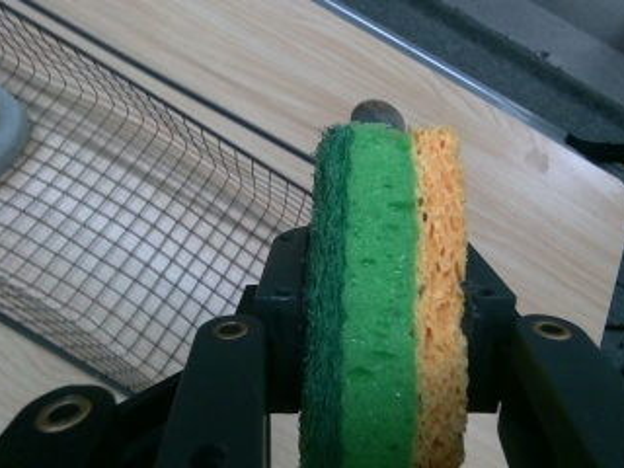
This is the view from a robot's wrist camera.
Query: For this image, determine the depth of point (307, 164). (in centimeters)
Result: approx. 34.2 centimetres
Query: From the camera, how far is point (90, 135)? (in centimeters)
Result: approx. 32.4 centimetres
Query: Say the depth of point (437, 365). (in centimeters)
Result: approx. 6.5 centimetres
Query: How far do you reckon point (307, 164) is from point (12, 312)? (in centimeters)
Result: approx. 22.6 centimetres
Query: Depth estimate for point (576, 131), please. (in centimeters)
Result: approx. 114.8 centimetres
